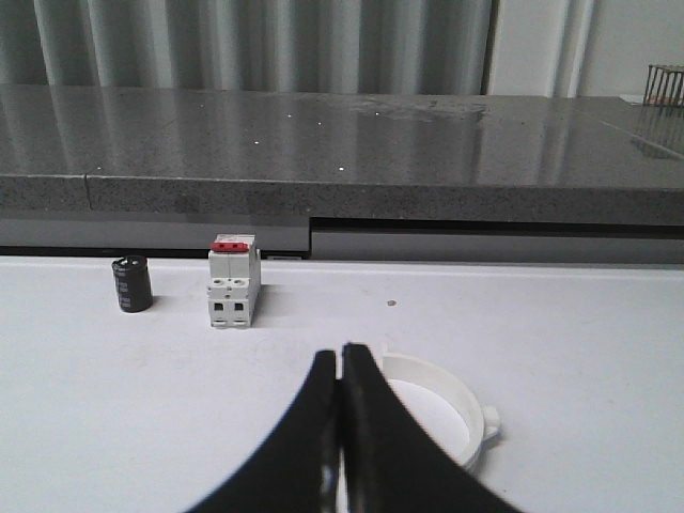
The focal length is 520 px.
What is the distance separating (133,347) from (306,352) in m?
0.146

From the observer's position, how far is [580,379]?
416 mm

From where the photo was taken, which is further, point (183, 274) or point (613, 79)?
point (613, 79)

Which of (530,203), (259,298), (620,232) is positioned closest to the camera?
(259,298)

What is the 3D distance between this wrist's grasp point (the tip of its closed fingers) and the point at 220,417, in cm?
28.5

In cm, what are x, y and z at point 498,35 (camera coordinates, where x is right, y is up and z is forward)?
(31.2, 40.6, 103.5)

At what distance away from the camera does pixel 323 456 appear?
2.89 inches

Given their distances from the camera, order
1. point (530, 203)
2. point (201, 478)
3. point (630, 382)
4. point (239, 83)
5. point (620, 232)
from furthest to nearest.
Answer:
1. point (239, 83)
2. point (620, 232)
3. point (530, 203)
4. point (630, 382)
5. point (201, 478)

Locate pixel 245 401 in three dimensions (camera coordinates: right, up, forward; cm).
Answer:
(-6.9, -11.5, 38.8)

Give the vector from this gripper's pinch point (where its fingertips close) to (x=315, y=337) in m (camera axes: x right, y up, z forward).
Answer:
(-0.023, -0.050, 0.347)

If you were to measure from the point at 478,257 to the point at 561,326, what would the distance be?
14.3 cm

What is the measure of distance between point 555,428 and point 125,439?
0.960ft

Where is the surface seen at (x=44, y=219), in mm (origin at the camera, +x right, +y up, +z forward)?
(-334, 28, 603)

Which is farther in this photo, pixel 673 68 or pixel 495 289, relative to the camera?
pixel 673 68

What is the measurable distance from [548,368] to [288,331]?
0.724 feet

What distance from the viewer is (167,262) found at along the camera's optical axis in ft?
1.938

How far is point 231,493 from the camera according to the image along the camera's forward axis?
0.065 m

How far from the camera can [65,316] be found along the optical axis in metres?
0.486

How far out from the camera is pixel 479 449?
1.077ft

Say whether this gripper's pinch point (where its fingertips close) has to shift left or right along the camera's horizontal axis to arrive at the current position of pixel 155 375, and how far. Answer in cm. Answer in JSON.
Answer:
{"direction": "left", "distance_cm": 14.6}

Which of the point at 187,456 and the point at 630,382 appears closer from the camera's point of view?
the point at 187,456

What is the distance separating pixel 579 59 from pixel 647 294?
672 millimetres

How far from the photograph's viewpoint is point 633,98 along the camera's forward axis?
1.060 m

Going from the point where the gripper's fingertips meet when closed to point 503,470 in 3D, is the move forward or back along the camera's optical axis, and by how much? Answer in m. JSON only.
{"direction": "forward", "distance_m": 0.217}

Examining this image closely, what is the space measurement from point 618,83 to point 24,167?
1.069 m

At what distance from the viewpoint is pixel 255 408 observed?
15.00 inches

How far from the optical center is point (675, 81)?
102.7 cm
